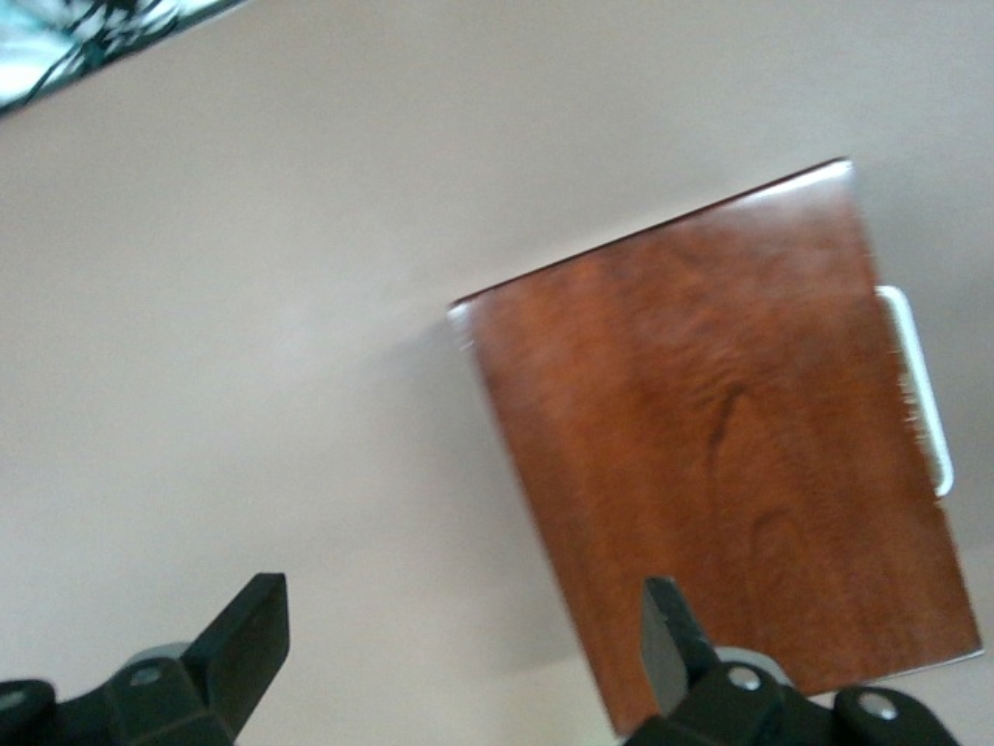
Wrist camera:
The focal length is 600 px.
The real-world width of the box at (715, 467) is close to 0.253 m.
